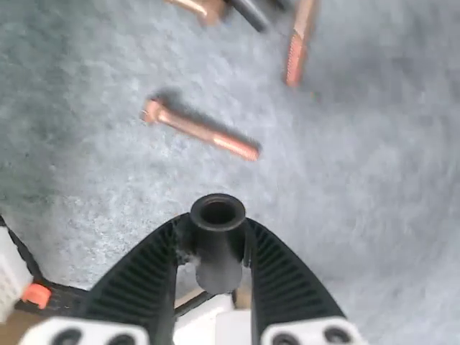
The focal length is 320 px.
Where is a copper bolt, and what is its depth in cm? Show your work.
Location: (155, 111)
Edges: (144, 108), (257, 150)
Span in pixels = √((257 − 144)² + (150 − 108)²) = 121 px
Actual span ≈ 7.3 cm
Depth = focal length × actual span / span in pixels = 320 × 7.3 / 121 = 19.3 cm
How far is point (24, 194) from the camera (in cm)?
22.7
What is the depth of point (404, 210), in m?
0.232
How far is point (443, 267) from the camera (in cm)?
25.3
